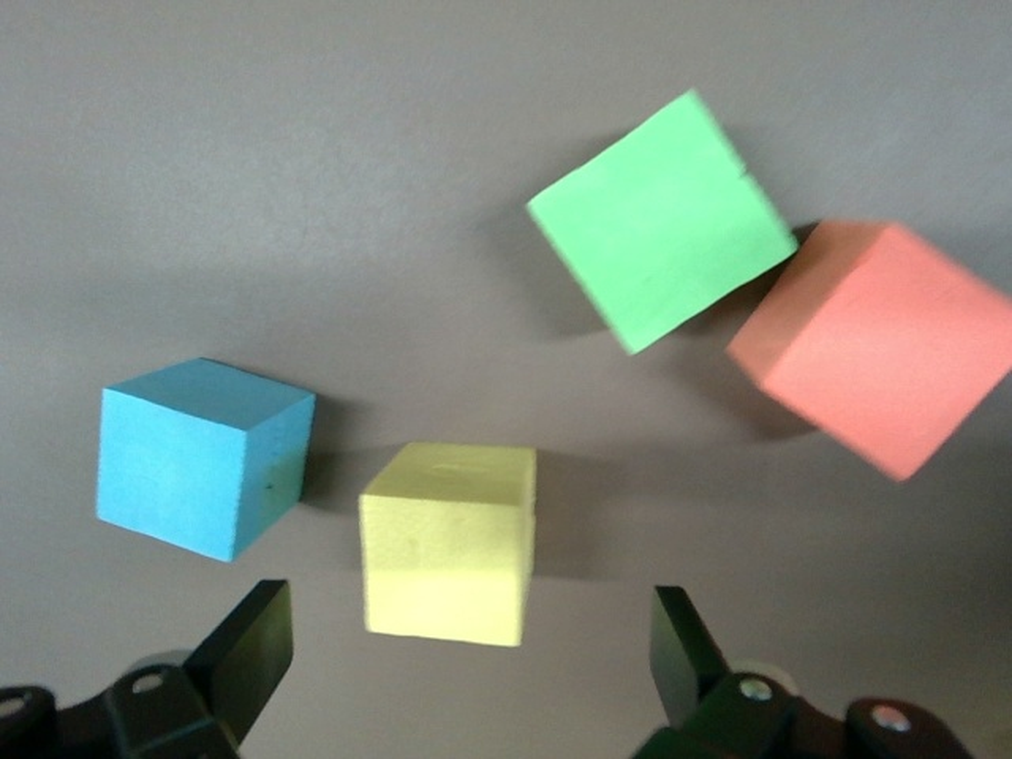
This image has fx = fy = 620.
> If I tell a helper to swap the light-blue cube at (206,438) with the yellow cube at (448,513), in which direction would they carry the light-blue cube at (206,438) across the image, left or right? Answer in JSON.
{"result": "right"}
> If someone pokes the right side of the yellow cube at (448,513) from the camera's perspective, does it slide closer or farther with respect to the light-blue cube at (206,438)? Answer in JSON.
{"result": "closer"}
